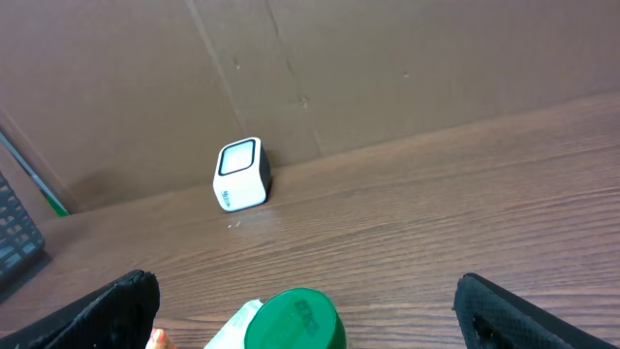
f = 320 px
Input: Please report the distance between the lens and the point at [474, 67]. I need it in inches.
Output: 20.2 inches
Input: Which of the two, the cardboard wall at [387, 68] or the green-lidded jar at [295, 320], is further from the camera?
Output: the cardboard wall
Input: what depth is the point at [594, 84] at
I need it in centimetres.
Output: 48.7 centimetres
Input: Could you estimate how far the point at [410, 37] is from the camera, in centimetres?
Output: 51.2 centimetres
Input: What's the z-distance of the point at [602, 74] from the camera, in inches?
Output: 18.9 inches
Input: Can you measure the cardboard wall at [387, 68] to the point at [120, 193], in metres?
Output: 0.745 metres
